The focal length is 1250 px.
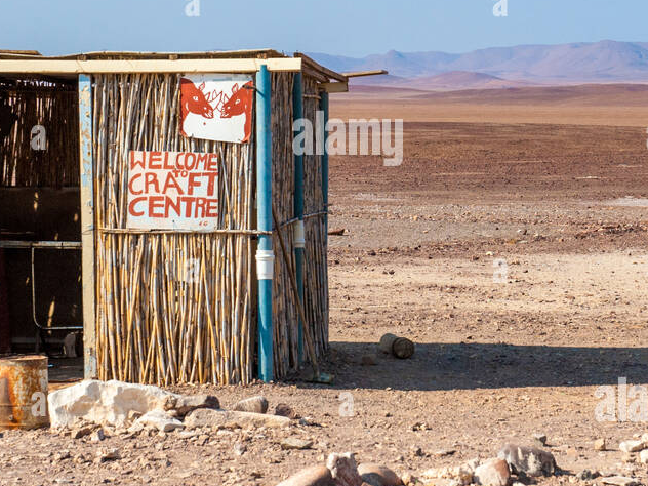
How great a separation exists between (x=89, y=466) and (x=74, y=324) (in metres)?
4.77

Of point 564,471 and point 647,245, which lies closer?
point 564,471

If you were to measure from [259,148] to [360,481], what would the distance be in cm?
347

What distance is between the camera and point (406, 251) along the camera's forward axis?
1933 cm

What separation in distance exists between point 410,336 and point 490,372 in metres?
1.82

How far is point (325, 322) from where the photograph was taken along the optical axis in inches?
459

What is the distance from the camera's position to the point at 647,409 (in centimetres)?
955

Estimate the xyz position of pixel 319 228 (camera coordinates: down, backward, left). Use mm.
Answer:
(-140, -11626, 42)

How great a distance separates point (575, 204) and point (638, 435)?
1848 cm

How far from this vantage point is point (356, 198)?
28.4 meters

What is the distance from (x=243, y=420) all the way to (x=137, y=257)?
195 cm

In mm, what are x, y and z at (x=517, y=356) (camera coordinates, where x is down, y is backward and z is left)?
(1058, -11683, -1807)

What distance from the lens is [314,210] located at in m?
11.4

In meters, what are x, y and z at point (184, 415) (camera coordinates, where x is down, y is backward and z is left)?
(1.21, -8.83, 0.98)

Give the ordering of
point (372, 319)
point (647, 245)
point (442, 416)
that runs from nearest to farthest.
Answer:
point (442, 416) → point (372, 319) → point (647, 245)

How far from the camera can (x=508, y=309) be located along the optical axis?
14191mm

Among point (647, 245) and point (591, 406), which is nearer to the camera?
point (591, 406)

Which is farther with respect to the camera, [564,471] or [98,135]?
[98,135]

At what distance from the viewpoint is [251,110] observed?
9882mm

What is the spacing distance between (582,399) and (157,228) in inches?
144

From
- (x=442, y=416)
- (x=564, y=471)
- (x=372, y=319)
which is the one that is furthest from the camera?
(x=372, y=319)

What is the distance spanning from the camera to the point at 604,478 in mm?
7584

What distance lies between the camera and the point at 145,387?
900cm
